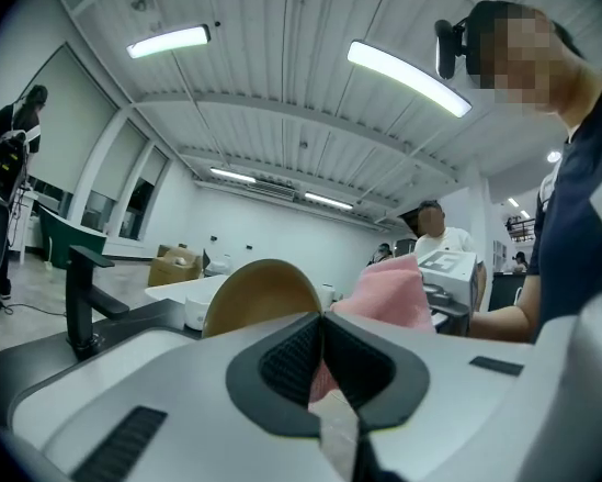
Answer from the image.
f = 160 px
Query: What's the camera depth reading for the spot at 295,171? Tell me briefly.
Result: About 3.43 m.
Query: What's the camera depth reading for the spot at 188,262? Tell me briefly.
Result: About 2.52 m.
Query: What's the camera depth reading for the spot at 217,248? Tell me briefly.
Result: About 4.46 m.
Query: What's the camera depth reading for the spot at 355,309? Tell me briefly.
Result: About 0.13 m.
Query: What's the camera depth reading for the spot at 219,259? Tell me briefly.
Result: About 4.41 m.
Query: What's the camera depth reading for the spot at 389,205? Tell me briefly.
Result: About 3.51 m.
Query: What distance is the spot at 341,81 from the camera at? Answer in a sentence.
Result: Its depth is about 1.27 m.
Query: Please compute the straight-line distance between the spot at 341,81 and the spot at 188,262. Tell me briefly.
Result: About 3.34 m apart.
